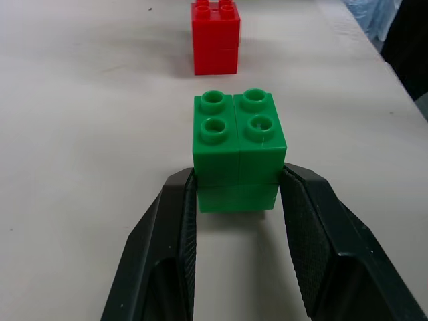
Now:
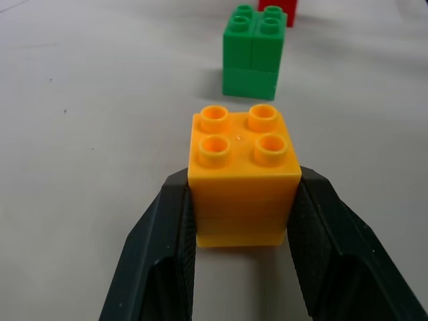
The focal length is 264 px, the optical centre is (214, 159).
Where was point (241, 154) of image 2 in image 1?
moved
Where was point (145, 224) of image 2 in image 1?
on the gripper
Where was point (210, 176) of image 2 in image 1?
moved
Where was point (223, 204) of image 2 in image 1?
moved
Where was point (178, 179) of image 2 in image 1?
on the gripper
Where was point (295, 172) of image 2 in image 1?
moved
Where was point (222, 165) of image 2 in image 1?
moved
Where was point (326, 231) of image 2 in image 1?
on the gripper
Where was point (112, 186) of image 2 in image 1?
out of view
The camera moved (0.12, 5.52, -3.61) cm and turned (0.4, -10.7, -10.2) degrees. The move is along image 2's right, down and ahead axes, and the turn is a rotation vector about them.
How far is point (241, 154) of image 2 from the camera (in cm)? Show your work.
In image 1: it moved, so can't triangulate
Estimated depth ≈ 8.1 cm
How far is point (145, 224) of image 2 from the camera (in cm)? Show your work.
In image 1: it moves with the camera, so can't triangulate
Estimated depth ≈ 6.9 cm
